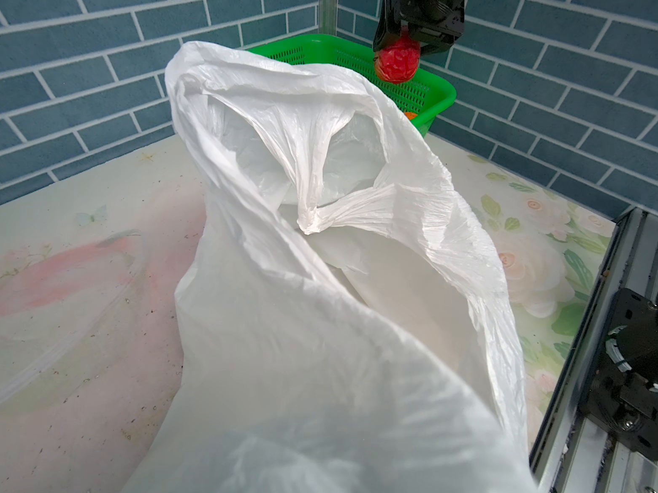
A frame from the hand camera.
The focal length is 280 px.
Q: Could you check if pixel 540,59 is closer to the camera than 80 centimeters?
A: Yes.
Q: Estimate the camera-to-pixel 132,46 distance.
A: Looks like 49.6 centimeters.
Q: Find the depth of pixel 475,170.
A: About 56.5 centimeters from the camera.
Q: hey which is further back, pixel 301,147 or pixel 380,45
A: That's pixel 380,45.
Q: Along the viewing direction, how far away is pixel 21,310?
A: About 32.6 centimeters.
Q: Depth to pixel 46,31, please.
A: Close to 41.6 centimeters.
